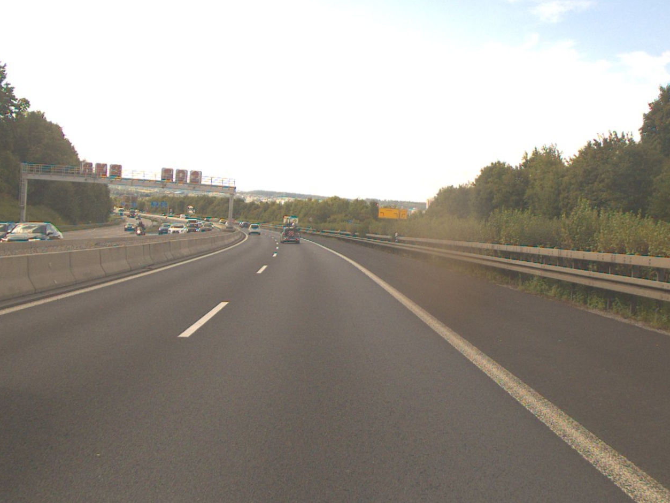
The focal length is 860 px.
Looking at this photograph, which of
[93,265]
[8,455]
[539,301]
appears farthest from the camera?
[93,265]

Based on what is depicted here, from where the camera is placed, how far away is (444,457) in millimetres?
5915

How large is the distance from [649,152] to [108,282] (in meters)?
56.8

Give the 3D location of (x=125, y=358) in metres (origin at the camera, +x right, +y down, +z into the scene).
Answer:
(-2.44, 1.19, 10.15)

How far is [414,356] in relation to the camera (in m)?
10.6

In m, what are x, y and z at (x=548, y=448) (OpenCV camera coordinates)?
(1.52, 1.33, 6.15)

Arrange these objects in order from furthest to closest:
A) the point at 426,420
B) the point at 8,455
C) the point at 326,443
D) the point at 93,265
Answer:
the point at 93,265, the point at 426,420, the point at 326,443, the point at 8,455

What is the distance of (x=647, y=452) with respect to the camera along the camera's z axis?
6.14 meters

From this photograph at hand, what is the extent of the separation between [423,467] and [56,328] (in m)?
9.01

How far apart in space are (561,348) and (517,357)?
1.19m

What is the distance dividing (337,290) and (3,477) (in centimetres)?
1654

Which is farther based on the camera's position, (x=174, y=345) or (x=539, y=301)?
(x=539, y=301)

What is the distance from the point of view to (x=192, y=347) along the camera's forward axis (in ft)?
36.6

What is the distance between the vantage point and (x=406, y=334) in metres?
13.1

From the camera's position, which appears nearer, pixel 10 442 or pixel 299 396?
pixel 10 442

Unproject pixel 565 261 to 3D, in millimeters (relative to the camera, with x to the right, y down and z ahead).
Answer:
(6254, 265, 23366)

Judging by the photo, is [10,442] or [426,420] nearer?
[10,442]

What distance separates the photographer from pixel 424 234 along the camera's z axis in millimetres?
49511

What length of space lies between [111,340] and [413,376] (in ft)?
15.5

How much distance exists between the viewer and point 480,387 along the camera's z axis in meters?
8.62

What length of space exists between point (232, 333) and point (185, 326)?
126 cm

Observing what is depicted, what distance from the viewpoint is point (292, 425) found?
6894 millimetres

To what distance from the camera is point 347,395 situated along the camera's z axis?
807 centimetres
